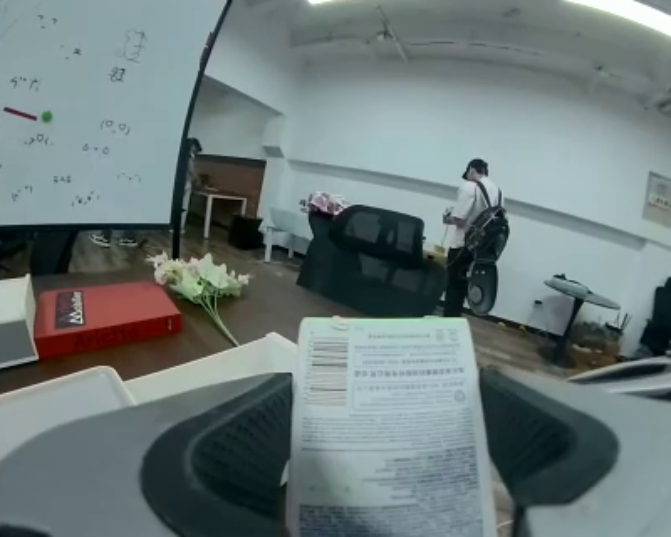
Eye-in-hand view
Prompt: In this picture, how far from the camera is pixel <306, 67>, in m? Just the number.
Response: 3.36

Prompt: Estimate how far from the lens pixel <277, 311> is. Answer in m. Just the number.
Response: 0.61

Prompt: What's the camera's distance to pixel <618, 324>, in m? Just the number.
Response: 1.68

